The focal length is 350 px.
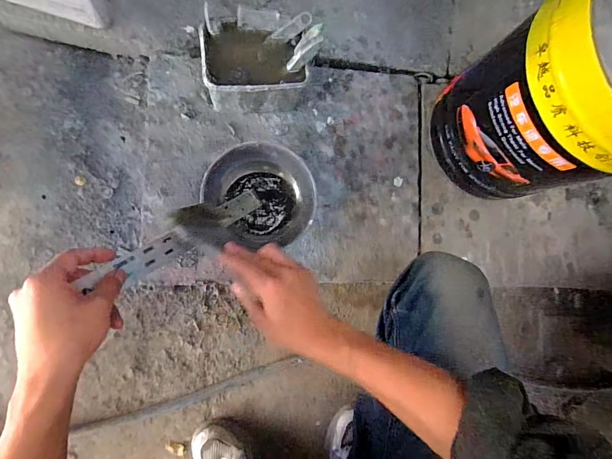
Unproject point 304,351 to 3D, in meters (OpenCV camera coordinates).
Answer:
(-0.001, 0.124, 0.356)

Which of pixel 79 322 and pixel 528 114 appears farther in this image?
pixel 528 114

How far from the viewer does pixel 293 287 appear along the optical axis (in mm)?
365

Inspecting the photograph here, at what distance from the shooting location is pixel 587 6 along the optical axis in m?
0.35

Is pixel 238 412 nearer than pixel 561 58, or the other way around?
pixel 561 58

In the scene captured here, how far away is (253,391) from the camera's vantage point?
26.17 inches

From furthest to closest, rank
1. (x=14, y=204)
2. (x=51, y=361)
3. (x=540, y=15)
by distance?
(x=14, y=204) > (x=540, y=15) > (x=51, y=361)

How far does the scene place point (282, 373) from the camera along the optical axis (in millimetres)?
674

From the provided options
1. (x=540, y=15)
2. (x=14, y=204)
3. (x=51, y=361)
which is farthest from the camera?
(x=14, y=204)

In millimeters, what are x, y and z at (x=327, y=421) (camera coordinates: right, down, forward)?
(41, 364, 665)

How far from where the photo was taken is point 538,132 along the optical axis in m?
0.45

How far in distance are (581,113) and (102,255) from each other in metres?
0.53

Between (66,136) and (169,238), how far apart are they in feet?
1.14

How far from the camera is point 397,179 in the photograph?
64.9 cm

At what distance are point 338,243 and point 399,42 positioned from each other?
41.1cm

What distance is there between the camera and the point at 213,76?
0.49 meters

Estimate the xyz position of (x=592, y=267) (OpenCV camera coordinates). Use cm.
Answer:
(57.9, 7.7, 71.0)

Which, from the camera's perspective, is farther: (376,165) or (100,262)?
(376,165)

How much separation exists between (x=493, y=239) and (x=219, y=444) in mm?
626

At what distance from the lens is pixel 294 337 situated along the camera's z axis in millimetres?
357

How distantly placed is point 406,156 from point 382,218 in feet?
0.42

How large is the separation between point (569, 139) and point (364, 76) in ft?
1.18

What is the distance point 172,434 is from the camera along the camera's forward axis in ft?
2.06
